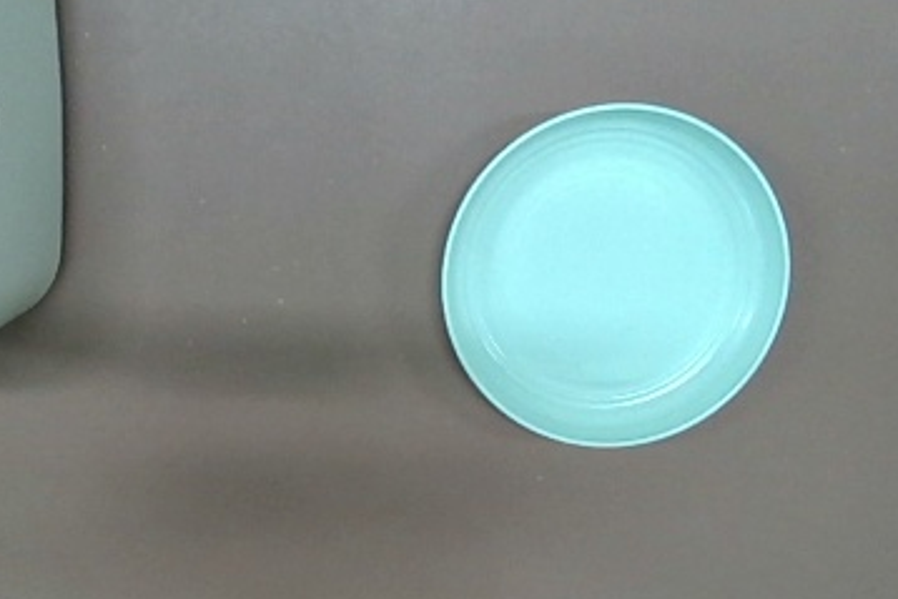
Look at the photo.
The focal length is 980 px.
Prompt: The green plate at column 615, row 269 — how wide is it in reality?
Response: About 20cm

